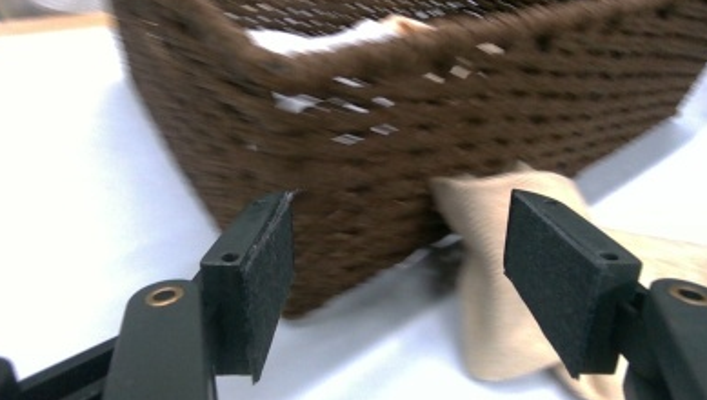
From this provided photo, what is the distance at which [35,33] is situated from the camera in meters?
0.340

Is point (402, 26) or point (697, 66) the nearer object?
point (697, 66)

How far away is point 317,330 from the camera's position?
0.596ft

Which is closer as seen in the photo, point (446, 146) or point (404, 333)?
point (446, 146)

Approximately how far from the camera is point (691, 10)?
0.212m

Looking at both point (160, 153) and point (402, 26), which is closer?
point (160, 153)

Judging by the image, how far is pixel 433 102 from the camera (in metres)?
0.136

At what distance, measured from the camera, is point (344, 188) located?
139mm

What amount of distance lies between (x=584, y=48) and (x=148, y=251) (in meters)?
0.224

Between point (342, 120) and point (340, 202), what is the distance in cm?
3.5

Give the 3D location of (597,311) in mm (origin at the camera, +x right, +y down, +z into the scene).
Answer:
(44, 20, 70)

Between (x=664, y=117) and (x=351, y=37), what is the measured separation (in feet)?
0.918

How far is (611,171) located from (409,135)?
0.226 metres

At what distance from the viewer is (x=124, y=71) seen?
306 millimetres

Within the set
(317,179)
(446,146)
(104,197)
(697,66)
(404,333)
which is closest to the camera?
(317,179)

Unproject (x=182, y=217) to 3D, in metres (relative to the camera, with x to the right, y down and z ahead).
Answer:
(-0.091, 0.009, 0.211)

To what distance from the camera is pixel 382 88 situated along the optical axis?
119mm

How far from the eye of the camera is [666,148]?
316 mm

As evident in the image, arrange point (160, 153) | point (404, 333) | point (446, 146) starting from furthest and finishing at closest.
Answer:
point (160, 153) > point (404, 333) > point (446, 146)

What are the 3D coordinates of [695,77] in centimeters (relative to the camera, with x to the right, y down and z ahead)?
(26.7, -9.6, 29.9)

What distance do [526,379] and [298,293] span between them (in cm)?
10.7

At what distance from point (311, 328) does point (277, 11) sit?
277 millimetres

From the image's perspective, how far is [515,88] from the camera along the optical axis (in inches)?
6.25
